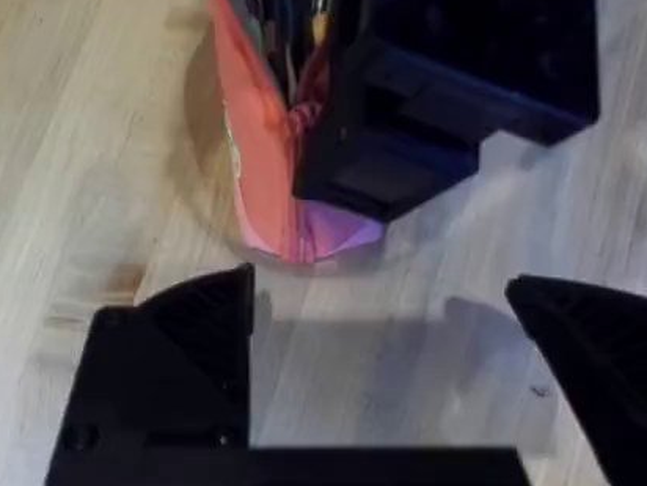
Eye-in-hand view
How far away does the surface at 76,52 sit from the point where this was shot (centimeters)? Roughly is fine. I'd say 35 cm.
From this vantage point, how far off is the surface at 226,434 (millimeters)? Looks like 122 mm.
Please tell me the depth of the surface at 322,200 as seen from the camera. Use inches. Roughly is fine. That's 8 in.
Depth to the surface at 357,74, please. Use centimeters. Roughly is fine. It's roughly 15 cm from the lens.
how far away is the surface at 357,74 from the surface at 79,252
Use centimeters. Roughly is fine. About 23 cm, straight-line.
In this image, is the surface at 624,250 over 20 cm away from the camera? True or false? true
